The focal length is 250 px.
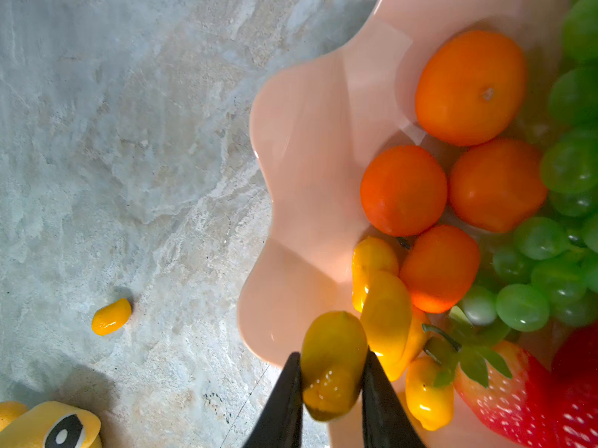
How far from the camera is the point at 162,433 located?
26.9 centimetres

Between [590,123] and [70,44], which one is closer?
[590,123]

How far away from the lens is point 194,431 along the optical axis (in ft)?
0.82

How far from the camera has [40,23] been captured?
28.6 centimetres

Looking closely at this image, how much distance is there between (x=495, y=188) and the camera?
10.0 centimetres

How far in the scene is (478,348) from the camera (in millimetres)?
104

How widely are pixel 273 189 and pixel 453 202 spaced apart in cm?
8.7

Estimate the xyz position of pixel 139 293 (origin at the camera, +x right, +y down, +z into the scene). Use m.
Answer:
(-0.149, 0.062, 0.264)

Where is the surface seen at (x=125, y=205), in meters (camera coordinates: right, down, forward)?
(-0.160, -0.016, 0.260)

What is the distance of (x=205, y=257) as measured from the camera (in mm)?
226

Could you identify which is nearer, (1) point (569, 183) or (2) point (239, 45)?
(1) point (569, 183)

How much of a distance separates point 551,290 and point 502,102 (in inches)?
2.95

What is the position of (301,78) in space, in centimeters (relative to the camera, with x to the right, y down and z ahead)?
(0.2, -5.9, 10.9)

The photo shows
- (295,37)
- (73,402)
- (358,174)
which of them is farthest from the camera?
(73,402)

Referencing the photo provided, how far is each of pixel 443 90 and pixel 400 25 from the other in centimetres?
3.1

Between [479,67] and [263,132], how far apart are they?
91 mm

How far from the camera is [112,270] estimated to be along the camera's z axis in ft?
0.91

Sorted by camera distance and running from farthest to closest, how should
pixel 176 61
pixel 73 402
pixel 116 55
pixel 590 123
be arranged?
pixel 73 402 > pixel 116 55 > pixel 176 61 > pixel 590 123

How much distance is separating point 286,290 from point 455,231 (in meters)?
0.09

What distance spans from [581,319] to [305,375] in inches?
4.69

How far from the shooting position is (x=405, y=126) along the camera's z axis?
4.93 inches

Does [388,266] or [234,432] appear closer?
[388,266]

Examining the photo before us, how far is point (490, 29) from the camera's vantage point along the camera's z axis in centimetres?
9.4
